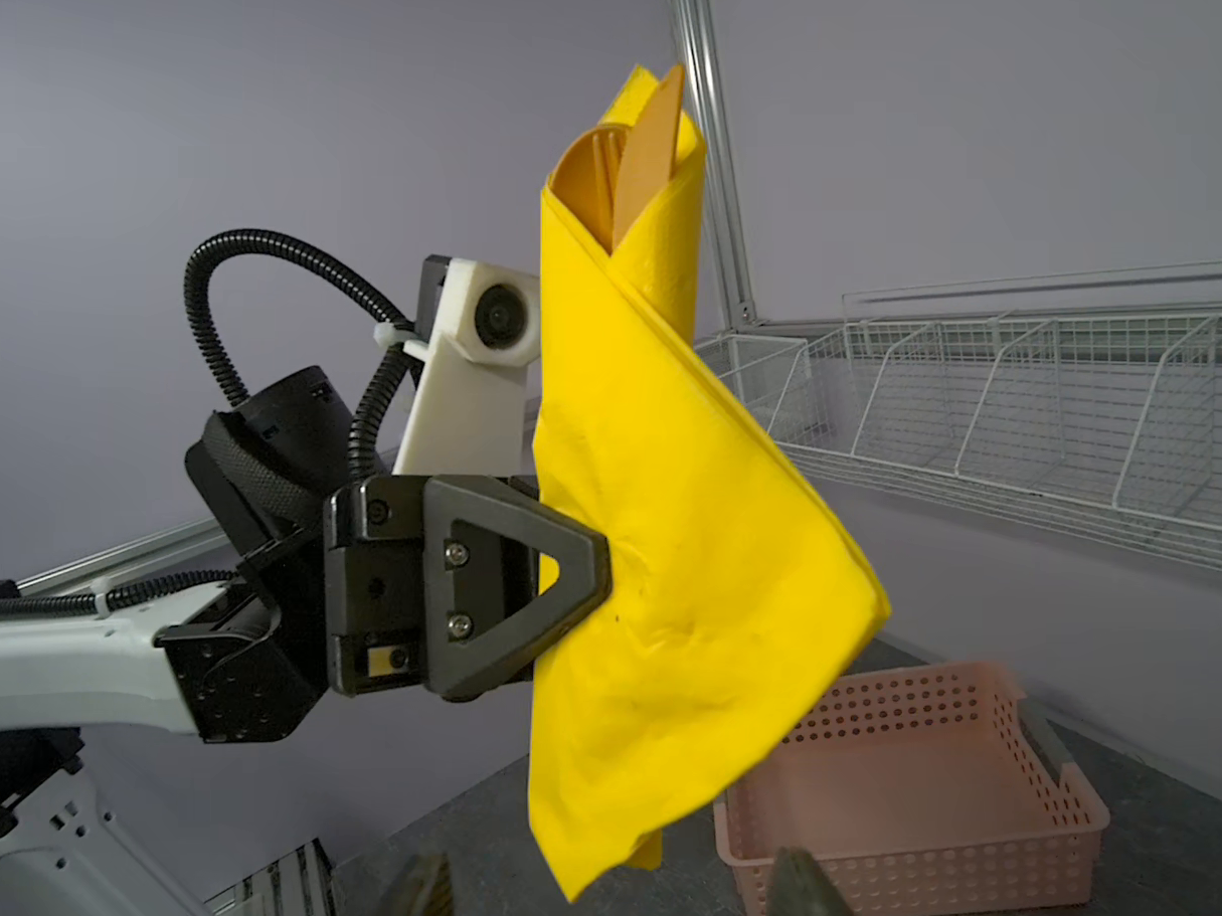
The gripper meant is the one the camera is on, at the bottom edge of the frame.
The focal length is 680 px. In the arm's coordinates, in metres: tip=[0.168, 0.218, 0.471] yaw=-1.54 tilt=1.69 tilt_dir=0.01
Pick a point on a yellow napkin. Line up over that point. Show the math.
Yellow napkin: pixel (740, 613)
Where the gripper would land: below the image
Error right in the image ≈ 0.032 m
Error up in the image ≈ 0.065 m
Image right, in the arm's axes = (cos(yaw), sin(yaw)) = (cos(-1.54), sin(-1.54)) = (0.031, -1.000)
Image up, in the arm's axes = (-sin(yaw), cos(yaw)) = (1.000, 0.031)
Move = error right × image right + error up × image up = 0.032 × (0.031, -1.000) + 0.065 × (1.000, 0.031) = (0.066, -0.030) m
New position = tip + move = (0.168, 0.218) + (0.066, -0.030) = (0.234, 0.188) m
Length of the move = √(0.066² + (-0.030)²) = 0.072 m
Lined up already (within 0.02 m)? 0.072 ≥ 0.02, so no
